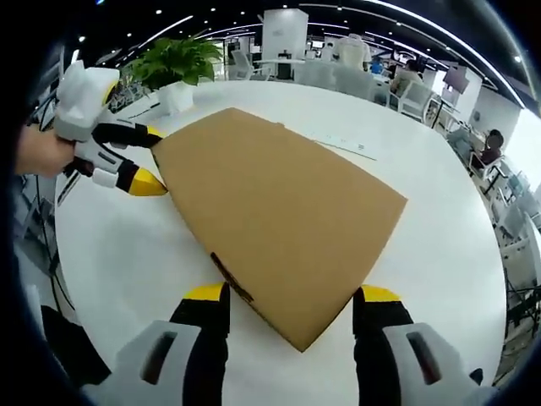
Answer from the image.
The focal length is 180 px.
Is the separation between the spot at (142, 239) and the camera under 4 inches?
no
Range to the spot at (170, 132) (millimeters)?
422
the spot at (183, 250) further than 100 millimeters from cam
yes
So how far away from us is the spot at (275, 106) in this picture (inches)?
21.0
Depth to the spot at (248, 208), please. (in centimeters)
13.4
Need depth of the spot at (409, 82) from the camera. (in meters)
1.394
